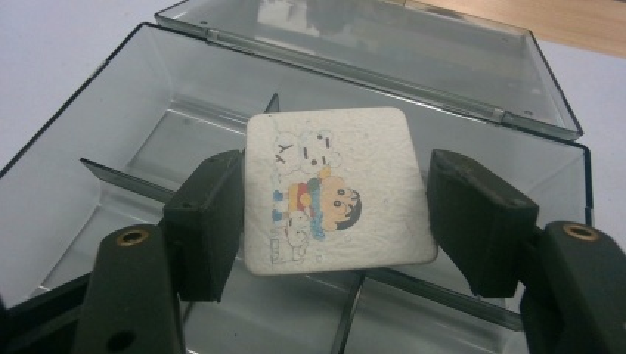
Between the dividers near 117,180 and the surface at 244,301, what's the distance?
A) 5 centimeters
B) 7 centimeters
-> B
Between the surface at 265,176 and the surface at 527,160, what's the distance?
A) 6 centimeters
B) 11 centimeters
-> B
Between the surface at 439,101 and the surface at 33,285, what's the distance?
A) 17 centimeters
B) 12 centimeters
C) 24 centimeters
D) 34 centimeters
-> A
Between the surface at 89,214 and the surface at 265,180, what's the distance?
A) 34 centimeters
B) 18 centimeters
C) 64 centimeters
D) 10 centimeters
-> D
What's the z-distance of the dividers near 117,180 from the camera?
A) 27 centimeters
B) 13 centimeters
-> B
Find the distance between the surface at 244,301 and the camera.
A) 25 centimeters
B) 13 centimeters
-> B
